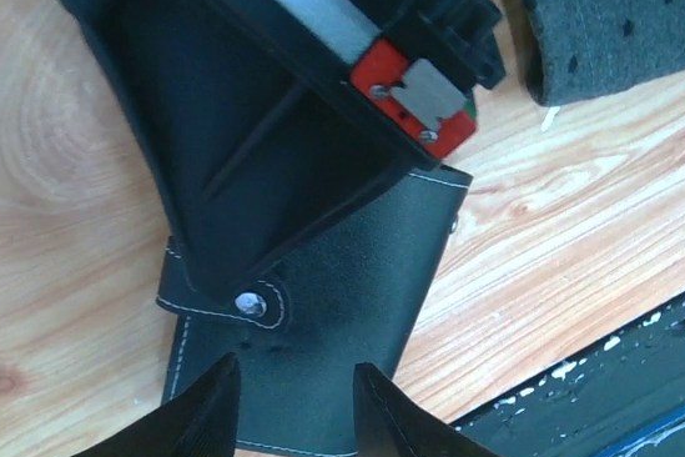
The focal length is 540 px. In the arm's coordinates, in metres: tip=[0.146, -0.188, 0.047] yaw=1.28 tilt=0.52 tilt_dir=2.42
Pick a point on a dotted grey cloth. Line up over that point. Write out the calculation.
Dotted grey cloth: at (618, 39)
Where the gripper would land: (283, 336)
Gap right in the picture ~ 0.096 m
Gap up in the picture ~ 0.085 m
Picture right, in the arm's axes = (cos(yaw), sin(yaw)) = (cos(1.28), sin(1.28)) = (0.287, 0.958)
Picture up, in the arm's axes = (-sin(yaw), cos(yaw)) = (-0.958, 0.287)
Move = gap right * picture right + gap up * picture up = 0.096 * (0.287, 0.958) + 0.085 * (-0.958, 0.287) = (-0.054, 0.116) m
New position = tip + move = (0.146, -0.188) + (-0.054, 0.116) = (0.092, -0.072) m
Length of the move = sqrt((-0.054)**2 + 0.116**2) = 0.128 m
Lined up to begin with (within 0.02 m)? 0.128 >= 0.02, so no
